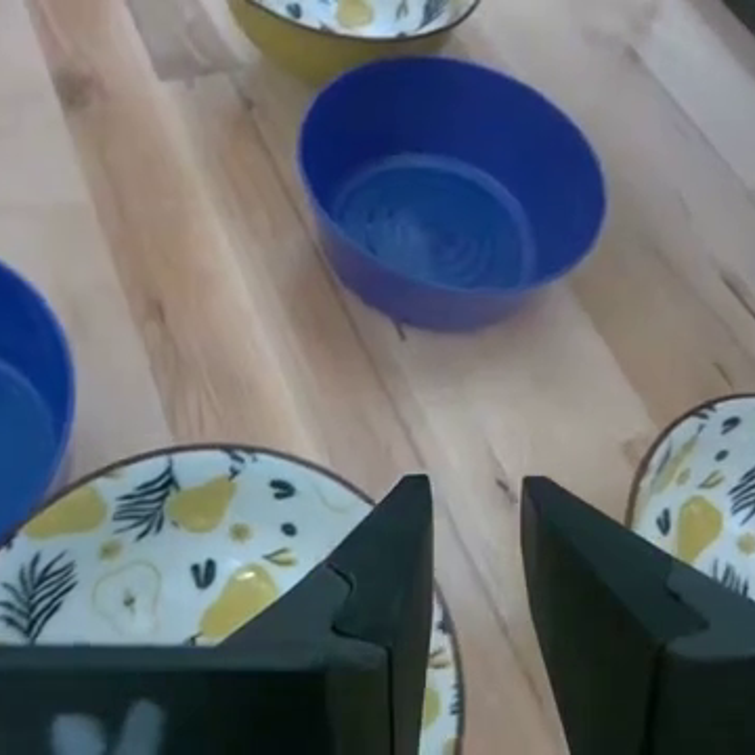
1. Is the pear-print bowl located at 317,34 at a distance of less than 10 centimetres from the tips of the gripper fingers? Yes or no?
no
